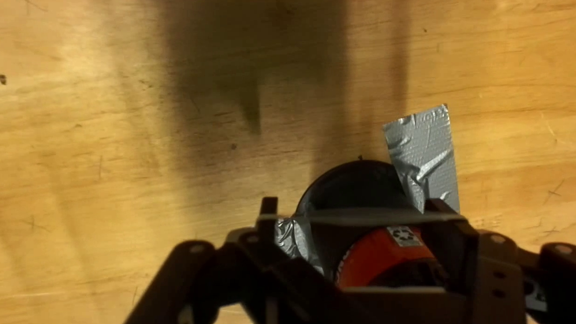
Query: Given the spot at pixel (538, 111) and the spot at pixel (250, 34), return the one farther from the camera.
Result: the spot at pixel (538, 111)
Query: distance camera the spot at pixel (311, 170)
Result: 25.2 centimetres
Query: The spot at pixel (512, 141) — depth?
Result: 26.3 centimetres
